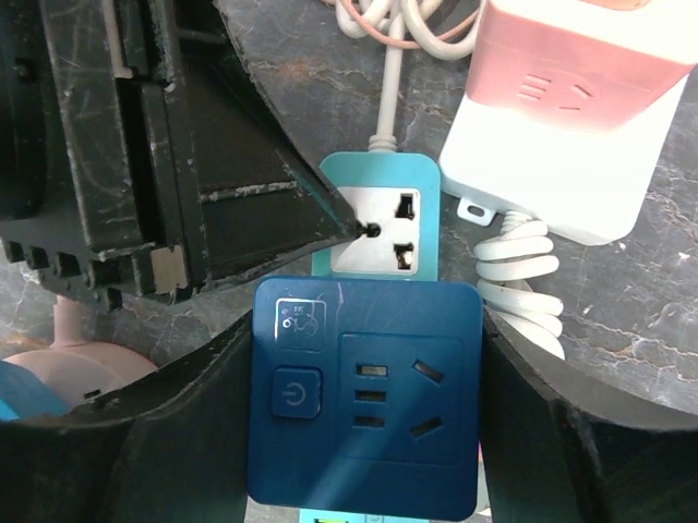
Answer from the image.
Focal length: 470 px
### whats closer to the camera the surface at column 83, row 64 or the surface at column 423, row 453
It's the surface at column 83, row 64.

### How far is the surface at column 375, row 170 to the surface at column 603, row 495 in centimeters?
Roughly 14.2 cm.

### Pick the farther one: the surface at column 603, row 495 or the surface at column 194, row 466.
The surface at column 194, row 466 sits farther back.

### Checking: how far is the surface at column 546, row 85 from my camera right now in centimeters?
About 15.1 cm.

